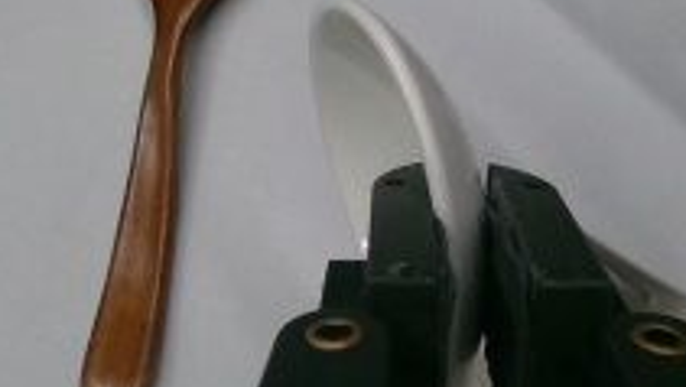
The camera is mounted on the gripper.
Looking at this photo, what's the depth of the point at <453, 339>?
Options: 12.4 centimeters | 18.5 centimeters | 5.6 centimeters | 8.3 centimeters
8.3 centimeters
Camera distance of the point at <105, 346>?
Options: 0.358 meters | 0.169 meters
0.169 meters
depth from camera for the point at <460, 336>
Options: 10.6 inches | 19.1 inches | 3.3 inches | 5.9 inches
3.3 inches
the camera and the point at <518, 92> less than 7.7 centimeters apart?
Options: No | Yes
No
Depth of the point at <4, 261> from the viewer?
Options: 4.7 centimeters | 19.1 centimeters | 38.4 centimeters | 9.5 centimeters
19.1 centimeters
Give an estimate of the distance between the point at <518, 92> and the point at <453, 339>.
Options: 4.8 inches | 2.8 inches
4.8 inches
